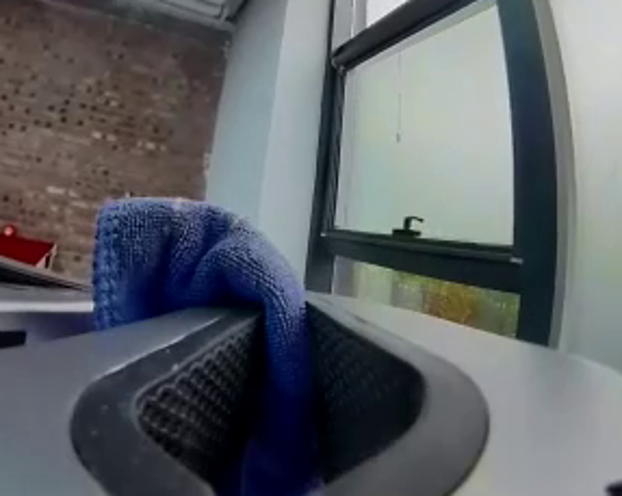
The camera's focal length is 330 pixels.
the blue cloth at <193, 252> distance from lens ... 0.10 m
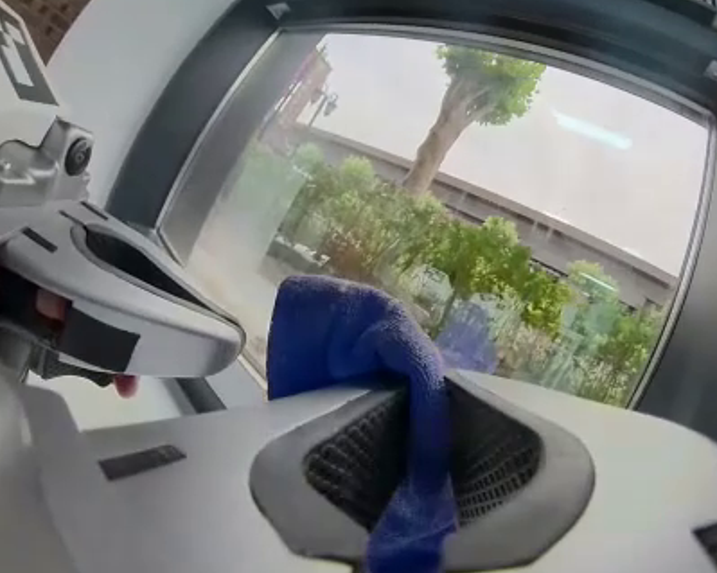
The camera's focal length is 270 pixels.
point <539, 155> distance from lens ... 0.24 m
